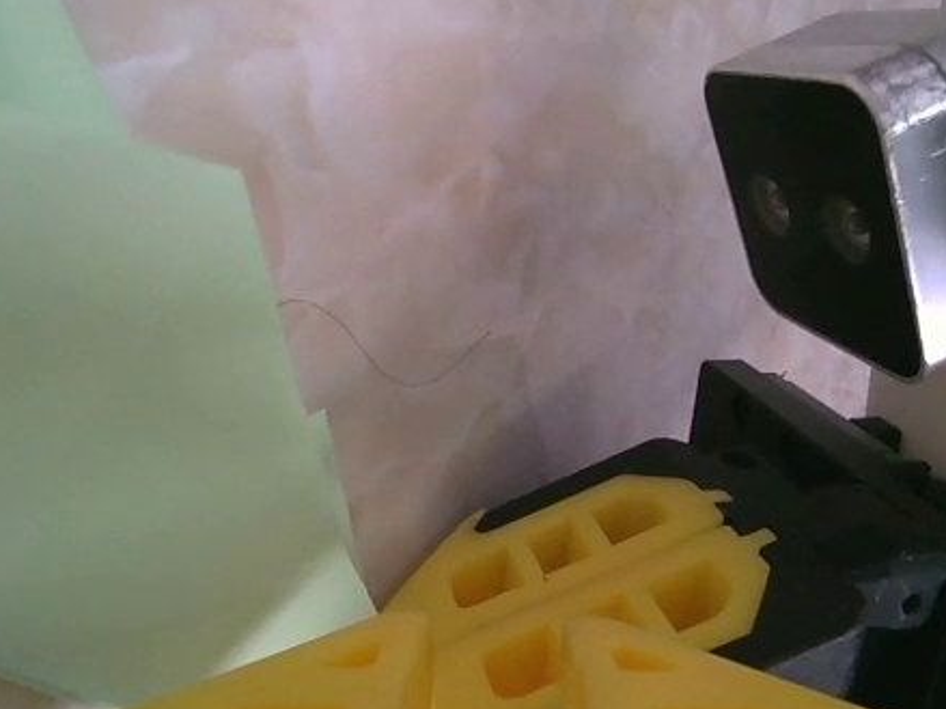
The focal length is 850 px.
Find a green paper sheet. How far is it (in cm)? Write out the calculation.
Pixel: (78, 490)
Endpoints: (93, 136), (93, 701)
Size in the image = 701 − 136 = 565 px
Real size ≈ 6.2 cm
Distance from the camera = focal length × real size ÷ size in the image = 850 × 6.2 ÷ 565 = 9.3 cm
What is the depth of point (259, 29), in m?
0.103
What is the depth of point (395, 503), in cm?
13.1
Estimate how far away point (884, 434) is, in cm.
13.0
